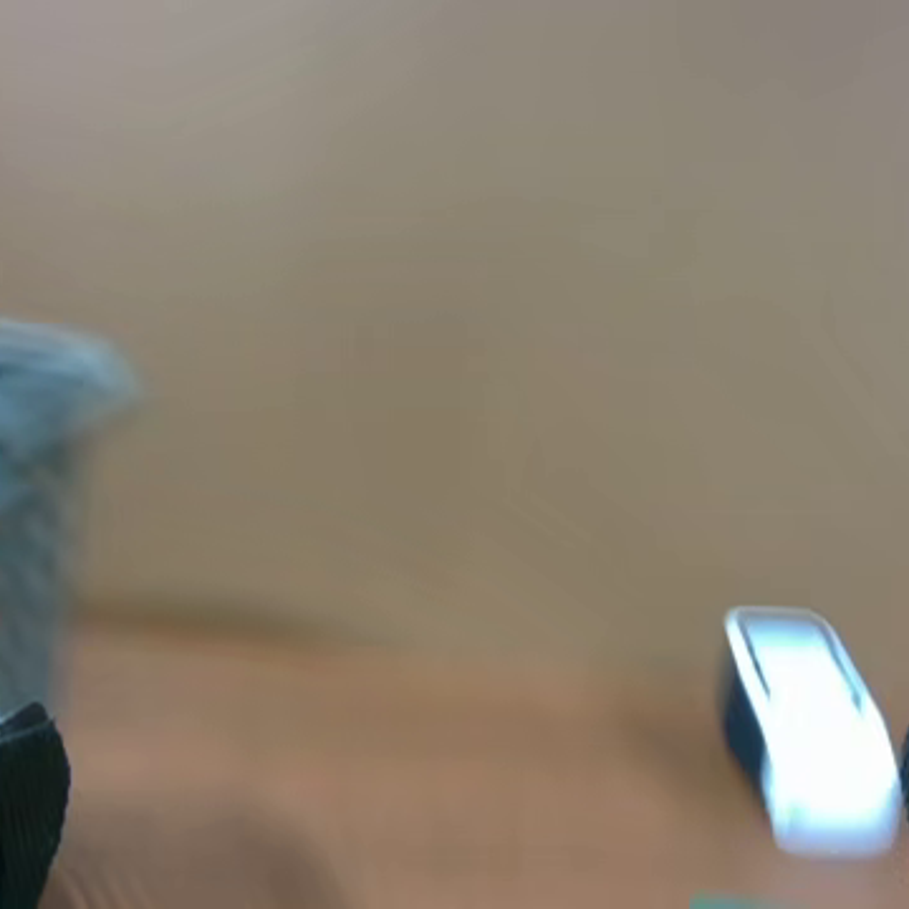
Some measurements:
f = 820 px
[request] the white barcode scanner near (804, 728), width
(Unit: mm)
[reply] 98
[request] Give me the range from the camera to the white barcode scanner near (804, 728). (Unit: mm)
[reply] 533
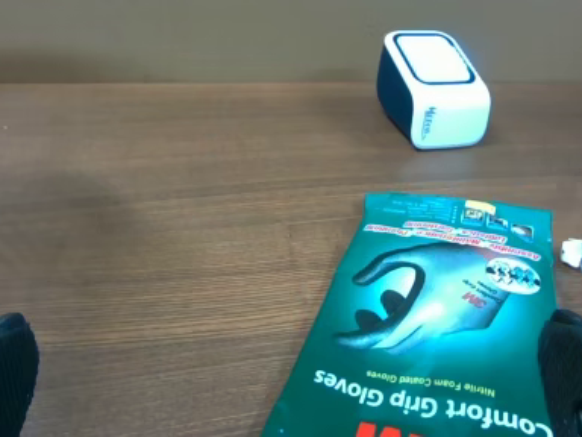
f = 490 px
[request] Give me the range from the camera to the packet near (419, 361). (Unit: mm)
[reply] 258
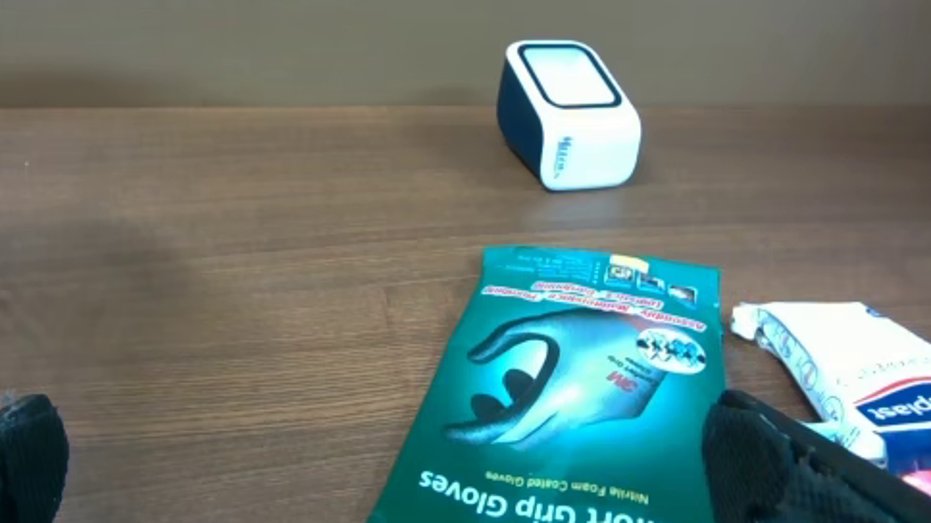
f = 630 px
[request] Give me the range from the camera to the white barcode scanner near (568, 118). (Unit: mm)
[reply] 486
